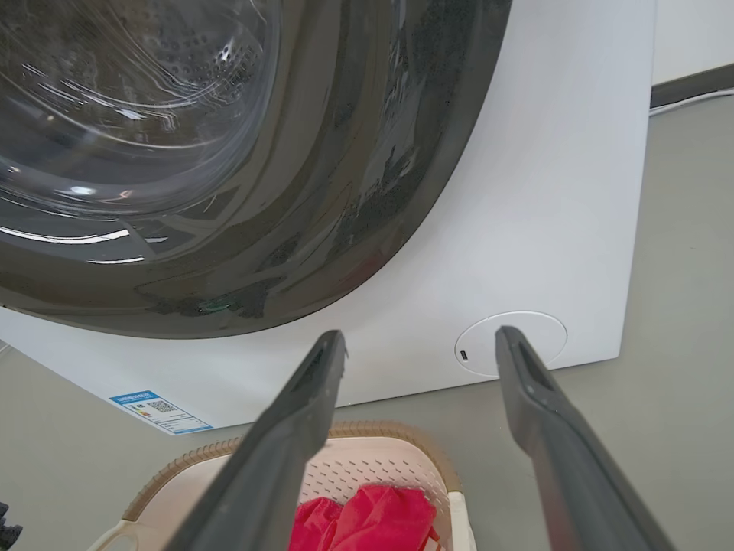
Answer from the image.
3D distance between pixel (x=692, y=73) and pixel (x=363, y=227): 595 mm
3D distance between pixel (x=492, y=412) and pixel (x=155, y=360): 357 mm
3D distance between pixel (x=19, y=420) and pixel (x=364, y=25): 950 mm
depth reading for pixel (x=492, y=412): 393 mm
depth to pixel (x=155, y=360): 406 mm
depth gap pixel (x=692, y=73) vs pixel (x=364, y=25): 326 mm
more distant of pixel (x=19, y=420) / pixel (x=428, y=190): pixel (x=19, y=420)
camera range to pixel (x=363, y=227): 218 mm
